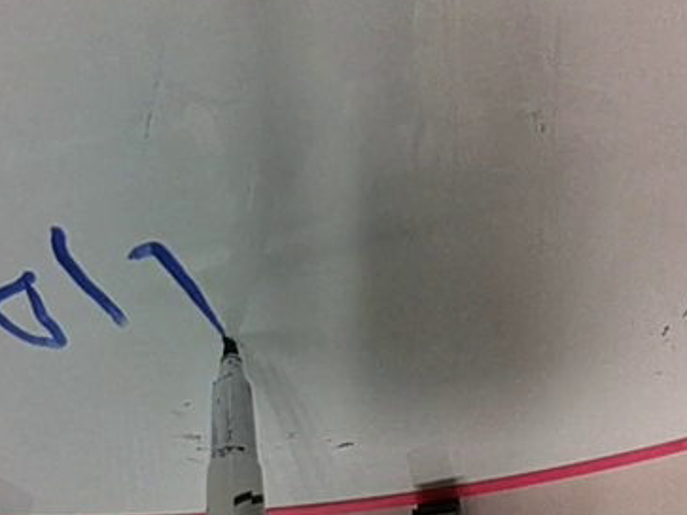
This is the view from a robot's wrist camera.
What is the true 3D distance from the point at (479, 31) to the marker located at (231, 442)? 0.085 m
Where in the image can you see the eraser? I don't see an eraser.
